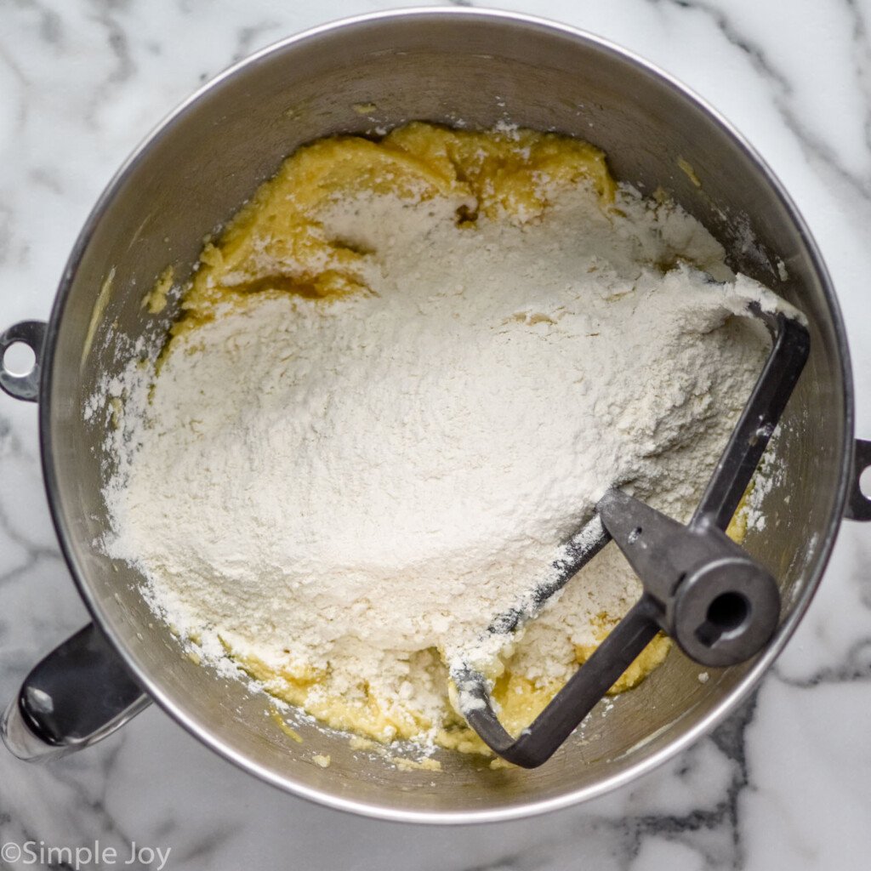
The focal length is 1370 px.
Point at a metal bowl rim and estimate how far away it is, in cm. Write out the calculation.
Location: (368, 805)
Endpoints: (362, 19), (533, 811)
Apparent size = √((533 - 362)² + (811 - 19)²) = 810 px
Physical size ≈ 22.5 cm
Depth = focal length · physical size / apparent size = 1370 · 22.5 / 810 = 38.1 cm
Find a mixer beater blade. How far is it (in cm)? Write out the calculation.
Location: (667, 573)
Endpoints: (510, 761), (806, 333)
Apparent size = √((806 - 510)² + (761 - 333)²) = 520 px
Physical size ≈ 14.5 cm
Depth = focal length · physical size / apparent size = 1370 · 14.5 / 520 = 38.2 cm
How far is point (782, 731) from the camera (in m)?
0.464
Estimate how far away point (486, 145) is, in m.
0.446
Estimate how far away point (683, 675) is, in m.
0.427
